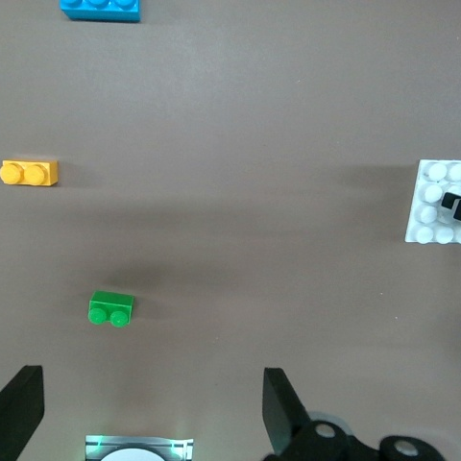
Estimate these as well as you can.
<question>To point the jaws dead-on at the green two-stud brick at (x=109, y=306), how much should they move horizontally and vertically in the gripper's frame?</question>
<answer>9.3cm left, 7.8cm down</answer>
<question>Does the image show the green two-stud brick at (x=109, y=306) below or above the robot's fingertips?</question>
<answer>Above</answer>
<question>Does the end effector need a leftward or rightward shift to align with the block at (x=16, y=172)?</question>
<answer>Left</answer>
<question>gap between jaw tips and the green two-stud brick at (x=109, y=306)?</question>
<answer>About 39.9cm</answer>
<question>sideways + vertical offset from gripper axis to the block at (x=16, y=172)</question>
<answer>20.1cm left, 11.5cm up</answer>
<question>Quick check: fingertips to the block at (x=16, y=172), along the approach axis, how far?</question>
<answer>About 33.0cm</answer>
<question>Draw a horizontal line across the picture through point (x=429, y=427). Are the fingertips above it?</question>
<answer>Yes</answer>
